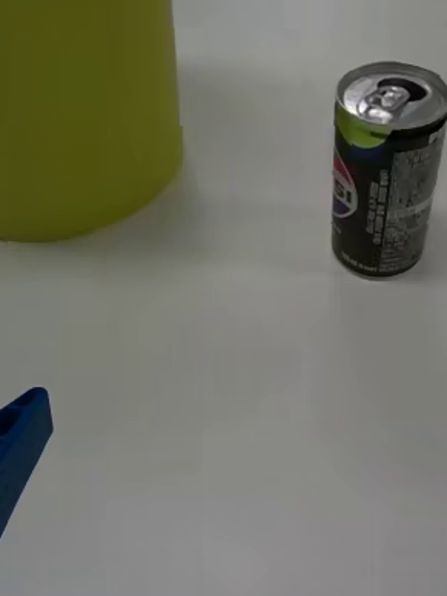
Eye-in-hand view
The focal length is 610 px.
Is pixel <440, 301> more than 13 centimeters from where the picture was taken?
yes
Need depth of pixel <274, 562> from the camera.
24.2 centimeters
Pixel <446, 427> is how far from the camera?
26.9 centimeters
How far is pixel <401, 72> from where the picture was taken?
27.0 centimeters
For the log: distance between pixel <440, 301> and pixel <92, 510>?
19.3 centimeters
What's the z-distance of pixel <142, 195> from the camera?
37.6 centimeters
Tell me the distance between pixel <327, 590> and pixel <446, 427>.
8.6 centimeters
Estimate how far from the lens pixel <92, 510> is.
26.3 centimeters
